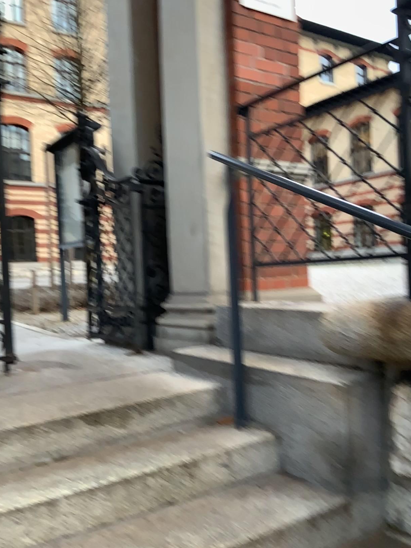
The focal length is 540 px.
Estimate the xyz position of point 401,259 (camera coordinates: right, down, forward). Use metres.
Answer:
(0.74, -0.05, 2.06)

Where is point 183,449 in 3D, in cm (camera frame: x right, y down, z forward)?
(-8, 63, 194)

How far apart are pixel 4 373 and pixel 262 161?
179 cm

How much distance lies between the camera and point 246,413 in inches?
86.9

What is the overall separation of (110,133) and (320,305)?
2.16 metres

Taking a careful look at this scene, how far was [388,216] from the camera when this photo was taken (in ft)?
6.66

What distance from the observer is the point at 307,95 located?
2.87 m

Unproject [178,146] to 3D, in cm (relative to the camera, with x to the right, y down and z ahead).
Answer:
(-15, -74, 310)

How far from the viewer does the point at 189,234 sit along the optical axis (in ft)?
10.1

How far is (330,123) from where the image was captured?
7.69 ft

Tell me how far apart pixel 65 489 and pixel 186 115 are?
7.06 feet

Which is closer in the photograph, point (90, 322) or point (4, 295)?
point (4, 295)

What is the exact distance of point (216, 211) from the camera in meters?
2.96

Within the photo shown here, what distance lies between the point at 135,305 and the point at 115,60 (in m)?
1.69

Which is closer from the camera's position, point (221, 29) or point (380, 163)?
point (380, 163)

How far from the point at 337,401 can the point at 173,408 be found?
70 cm

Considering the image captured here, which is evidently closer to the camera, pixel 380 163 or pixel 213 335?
pixel 380 163

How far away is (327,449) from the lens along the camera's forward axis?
73.2 inches

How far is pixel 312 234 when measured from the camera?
8.17 ft

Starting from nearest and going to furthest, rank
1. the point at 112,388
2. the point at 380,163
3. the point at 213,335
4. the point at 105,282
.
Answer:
the point at 380,163 → the point at 112,388 → the point at 213,335 → the point at 105,282

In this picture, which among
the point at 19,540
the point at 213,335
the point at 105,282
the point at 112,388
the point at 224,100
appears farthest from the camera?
the point at 105,282

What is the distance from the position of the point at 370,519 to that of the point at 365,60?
175cm

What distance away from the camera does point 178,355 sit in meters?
2.67
